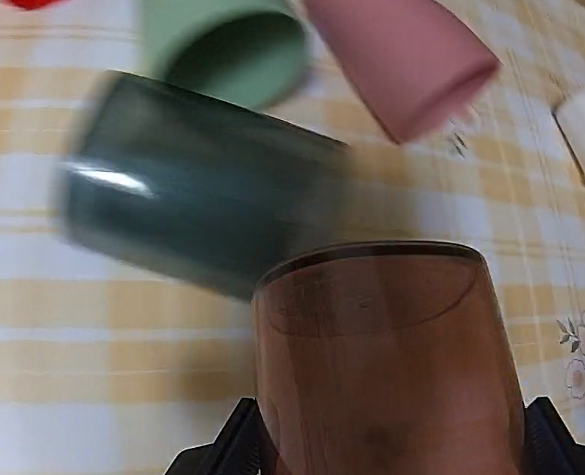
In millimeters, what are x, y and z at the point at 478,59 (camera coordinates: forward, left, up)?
(199, -85, 88)

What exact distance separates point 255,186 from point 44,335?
0.340 feet

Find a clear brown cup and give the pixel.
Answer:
(397, 461)

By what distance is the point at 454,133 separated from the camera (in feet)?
0.911

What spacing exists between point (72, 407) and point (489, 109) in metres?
0.308

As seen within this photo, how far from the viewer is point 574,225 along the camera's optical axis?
29.8 cm

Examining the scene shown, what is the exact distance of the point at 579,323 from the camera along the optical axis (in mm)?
267

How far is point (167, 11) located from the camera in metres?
0.164

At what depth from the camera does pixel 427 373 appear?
0.085 m

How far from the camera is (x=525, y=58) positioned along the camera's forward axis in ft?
1.145

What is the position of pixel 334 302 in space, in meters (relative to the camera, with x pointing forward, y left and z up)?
(0.095, -0.009, -0.013)

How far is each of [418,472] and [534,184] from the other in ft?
0.901

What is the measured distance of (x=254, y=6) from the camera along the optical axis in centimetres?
15.9

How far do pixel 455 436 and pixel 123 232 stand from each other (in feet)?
0.376

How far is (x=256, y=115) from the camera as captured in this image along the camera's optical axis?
0.521ft

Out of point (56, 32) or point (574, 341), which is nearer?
point (56, 32)

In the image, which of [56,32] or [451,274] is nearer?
[451,274]

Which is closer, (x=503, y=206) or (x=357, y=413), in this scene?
(x=357, y=413)
